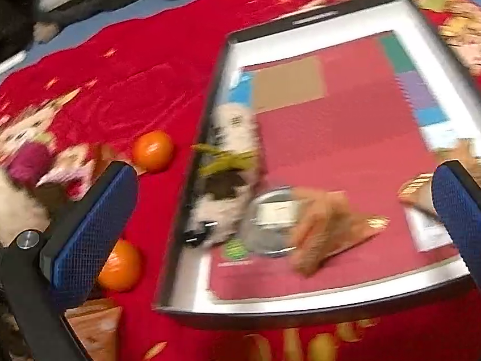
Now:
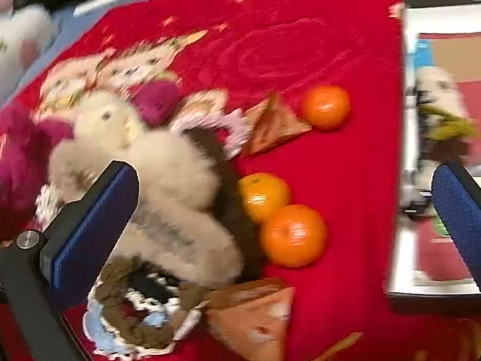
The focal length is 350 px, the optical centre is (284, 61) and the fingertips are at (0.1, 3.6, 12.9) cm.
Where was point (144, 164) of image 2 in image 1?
out of view
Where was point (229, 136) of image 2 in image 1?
[81, 186]
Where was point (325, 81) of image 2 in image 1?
[161, 125]
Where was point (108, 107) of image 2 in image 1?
out of view
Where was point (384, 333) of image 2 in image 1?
[185, 344]
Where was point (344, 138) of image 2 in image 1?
[167, 176]
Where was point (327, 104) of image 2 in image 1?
[151, 147]
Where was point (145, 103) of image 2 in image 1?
[20, 164]
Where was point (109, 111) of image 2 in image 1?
out of view
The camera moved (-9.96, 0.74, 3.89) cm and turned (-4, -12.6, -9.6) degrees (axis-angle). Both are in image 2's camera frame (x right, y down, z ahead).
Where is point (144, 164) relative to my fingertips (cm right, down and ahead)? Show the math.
Same point in image 1: out of view, so can't triangulate
Depth ≈ 17.0 cm
Right of the camera ≈ -7.5 cm
Down from the camera ≈ 5.5 cm
Offset = (right, down, depth) - fingertips = (-7.5, 5.5, 17.0) - (0.1, 3.6, 12.9) = (-7.6, 1.9, 4.1) cm
Would the fingertips close on that exact spot? no
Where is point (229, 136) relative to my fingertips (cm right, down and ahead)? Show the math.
Same point in image 1: (81, 186)
Lens distortion: too large to triangulate
Depth ≈ 29.2 cm
Right of the camera ≈ -4.8 cm
Down from the camera ≈ 6.4 cm
Offset = (right, down, depth) - fingertips = (-4.8, 6.4, 29.2) - (0.1, 3.6, 12.9) = (-4.9, 2.8, 16.3) cm
Would the fingertips close on that exact spot? no
